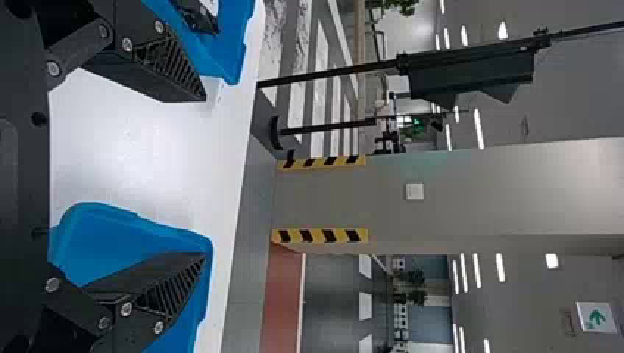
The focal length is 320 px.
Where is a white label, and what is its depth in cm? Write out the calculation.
Pixel: (595, 312)
Edges: (597, 303), (597, 331)
Size in pixels = 331 - 303 = 28 px
Actual size ≈ 20.5 cm
Depth = focal length * actual size / size in pixels = 320 * 20.5 / 28 = 234.3 cm
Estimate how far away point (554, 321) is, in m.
3.35
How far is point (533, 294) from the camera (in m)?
3.85
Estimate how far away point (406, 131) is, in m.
7.86
